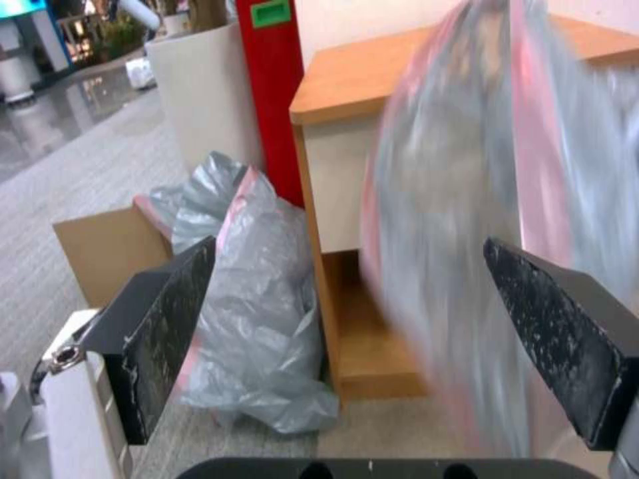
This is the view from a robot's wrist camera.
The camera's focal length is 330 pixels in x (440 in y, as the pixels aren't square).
Q1. From this vantage point, how far off is point <253, 41>? (in inches)
A1. 32.1 inches

Q2. From this vantage point, how far off is point <379, 412>? (in inches)
A2. 23.3 inches

Q3. From this vantage point, how far off is point <413, 386>? (in inches)
A3. 22.9 inches

Q4. From this vantage point, how far off is point <114, 164>? (in inches)
A4. 76.5 inches

Q5. From this vantage point, how far off is point <222, 78>? (in inches)
A5. 36.8 inches

Q6. From this vantage point, how far off is point <401, 407>? (in inches)
A6. 23.3 inches

Q7. How far from the camera would you say point <235, 143> is? (in inches)
A7. 39.8 inches

Q8. Distance of point <253, 41> relative to point <235, 143>? (in inches)
A8. 10.4 inches

